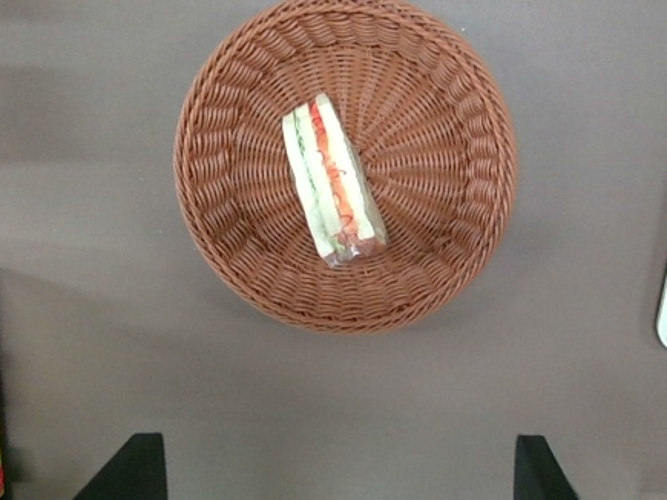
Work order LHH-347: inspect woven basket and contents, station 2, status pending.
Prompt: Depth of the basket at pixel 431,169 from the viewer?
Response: Depth: 0.543 m.

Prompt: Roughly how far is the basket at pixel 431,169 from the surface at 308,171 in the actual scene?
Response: That's roughly 0.123 m.

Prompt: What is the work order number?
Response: The work order number is LHH-347.

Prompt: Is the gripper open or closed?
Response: The gripper is open.

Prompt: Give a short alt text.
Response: Wrapped sandwich in a brown wicker basket

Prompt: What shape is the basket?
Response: Round

